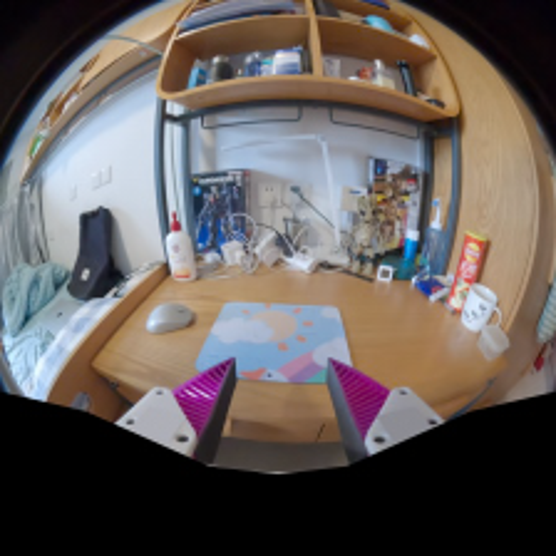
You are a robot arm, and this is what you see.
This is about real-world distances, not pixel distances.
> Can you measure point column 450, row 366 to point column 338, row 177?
65.6 centimeters.
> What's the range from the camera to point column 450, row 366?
28.0 centimeters.
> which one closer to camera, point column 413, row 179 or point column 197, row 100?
Point column 197, row 100.
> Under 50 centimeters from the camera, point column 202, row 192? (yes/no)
No.
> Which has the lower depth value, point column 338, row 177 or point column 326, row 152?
Point column 326, row 152.
